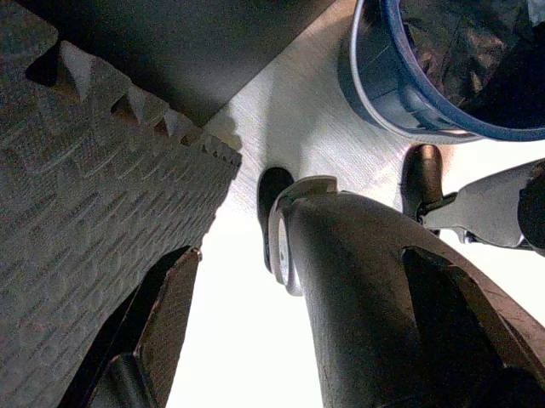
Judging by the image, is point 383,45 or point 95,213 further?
point 383,45

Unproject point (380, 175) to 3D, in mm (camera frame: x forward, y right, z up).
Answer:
(637, 192, 51)

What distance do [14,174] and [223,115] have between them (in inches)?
19.56

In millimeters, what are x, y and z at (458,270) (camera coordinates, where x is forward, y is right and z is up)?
(90, 48, -18)

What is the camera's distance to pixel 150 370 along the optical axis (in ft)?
0.237

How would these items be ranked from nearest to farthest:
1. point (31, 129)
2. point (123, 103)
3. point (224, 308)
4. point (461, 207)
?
point (31, 129), point (123, 103), point (461, 207), point (224, 308)

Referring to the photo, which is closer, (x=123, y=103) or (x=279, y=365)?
(x=123, y=103)

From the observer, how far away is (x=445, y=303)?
0.087 m

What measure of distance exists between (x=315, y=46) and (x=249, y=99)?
144mm

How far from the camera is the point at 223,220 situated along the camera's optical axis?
62.6cm

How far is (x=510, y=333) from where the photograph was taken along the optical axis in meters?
0.072

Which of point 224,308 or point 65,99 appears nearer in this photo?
point 65,99

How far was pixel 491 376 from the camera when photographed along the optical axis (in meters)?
0.068

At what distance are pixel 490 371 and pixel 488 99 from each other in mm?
500

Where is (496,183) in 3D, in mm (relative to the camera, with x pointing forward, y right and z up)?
(394, 252, 23)

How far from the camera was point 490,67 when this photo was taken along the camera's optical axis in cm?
45.8

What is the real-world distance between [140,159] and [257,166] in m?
0.437

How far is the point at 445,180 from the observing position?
64.1 cm

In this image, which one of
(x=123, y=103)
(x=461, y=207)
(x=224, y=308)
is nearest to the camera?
(x=123, y=103)

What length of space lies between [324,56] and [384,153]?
7.88 inches

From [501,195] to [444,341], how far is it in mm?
365

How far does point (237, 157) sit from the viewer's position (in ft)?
1.823

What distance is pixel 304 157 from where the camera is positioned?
62.2 centimetres
